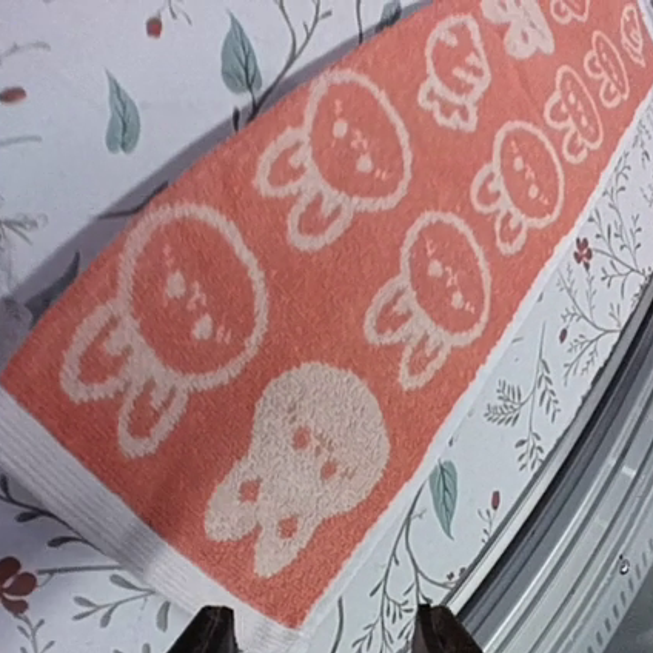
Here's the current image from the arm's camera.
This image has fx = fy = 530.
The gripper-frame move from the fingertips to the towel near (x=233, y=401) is 0.026 meters left, 0.015 meters up and 0.065 meters forward.
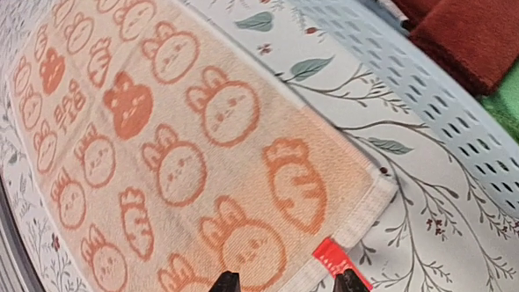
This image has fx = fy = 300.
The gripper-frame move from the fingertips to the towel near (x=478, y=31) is 0.100 meters right, 0.079 meters up and 0.074 meters forward.
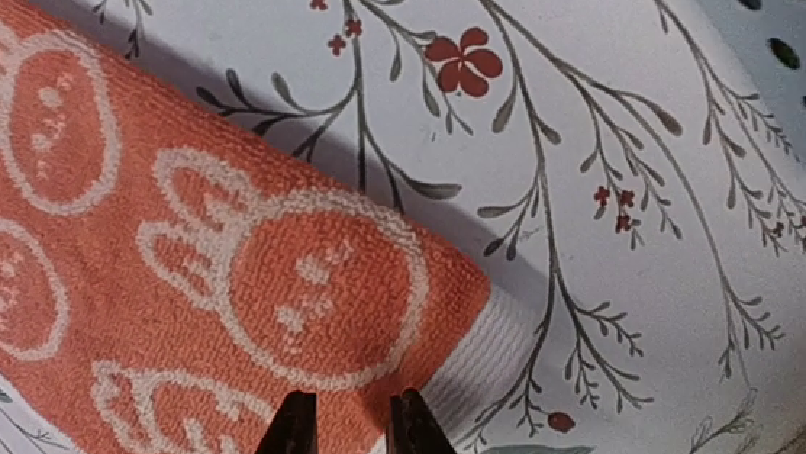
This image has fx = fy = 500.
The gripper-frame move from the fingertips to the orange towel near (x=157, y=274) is 0.048 meters left, 0.012 meters up and 0.029 meters forward.
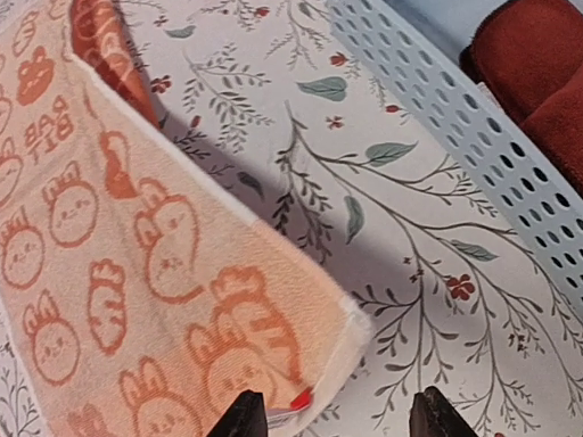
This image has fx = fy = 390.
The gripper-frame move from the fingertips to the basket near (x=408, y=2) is 0.056 meters right, 0.116 meters up and 0.238 meters forward.
